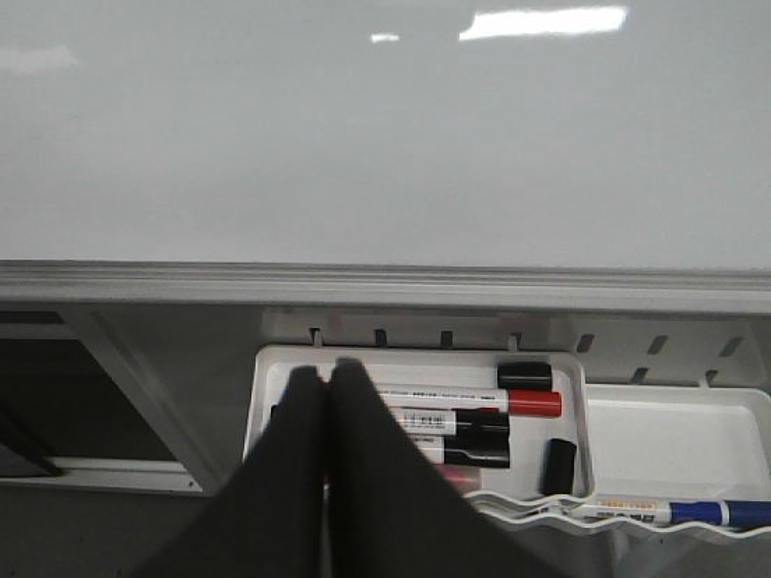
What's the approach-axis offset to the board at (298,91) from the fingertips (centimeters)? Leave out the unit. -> 17.7
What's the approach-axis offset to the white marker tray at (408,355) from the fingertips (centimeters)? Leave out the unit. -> 26.8
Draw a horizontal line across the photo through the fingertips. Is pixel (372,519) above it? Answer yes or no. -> No
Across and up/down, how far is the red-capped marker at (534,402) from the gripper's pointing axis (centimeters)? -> right: 12.2, then down: 16.6
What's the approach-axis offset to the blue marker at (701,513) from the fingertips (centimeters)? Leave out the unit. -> 21.0
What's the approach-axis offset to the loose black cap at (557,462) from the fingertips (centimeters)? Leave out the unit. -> 21.3
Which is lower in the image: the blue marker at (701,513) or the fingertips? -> The blue marker at (701,513)
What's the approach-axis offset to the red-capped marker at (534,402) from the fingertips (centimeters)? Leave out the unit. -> 24.0
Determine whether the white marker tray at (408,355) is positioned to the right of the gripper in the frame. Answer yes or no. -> Yes
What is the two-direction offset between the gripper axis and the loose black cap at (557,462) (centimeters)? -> right: 13.0, then down: 18.7
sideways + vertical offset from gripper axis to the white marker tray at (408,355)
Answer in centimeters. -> right: 5.2, then down: 15.1
